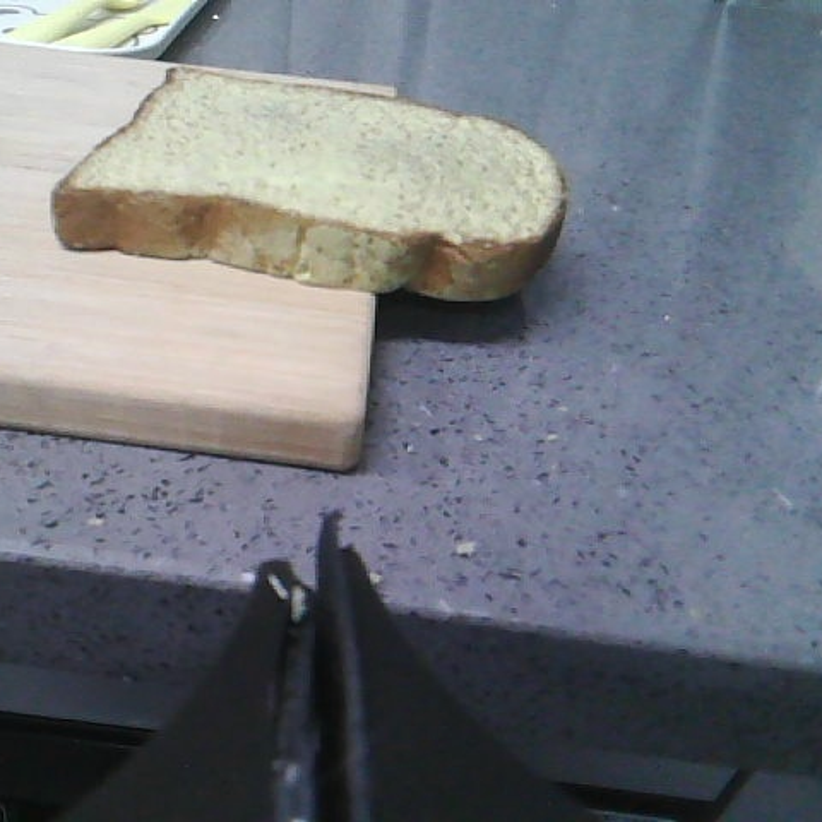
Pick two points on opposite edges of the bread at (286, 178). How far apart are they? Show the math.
Physical size ≈ 14.1 cm
Endpoints: (93, 150), (562, 220)
Size in pixels = sqrt((562 - 93)^2 + (220 - 150)^2) = 474 px
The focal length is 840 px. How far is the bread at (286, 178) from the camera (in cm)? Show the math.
Depth = focal length * physical size / size in pixels = 840 * 14.1 / 474 = 25.0 cm
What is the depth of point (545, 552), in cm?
18.4
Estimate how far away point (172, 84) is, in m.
0.308
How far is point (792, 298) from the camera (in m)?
0.285
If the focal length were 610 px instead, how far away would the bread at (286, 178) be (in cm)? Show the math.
Depth = focal length * physical size / size in pixels = 610 * 14.1 / 474 = 18.1 cm
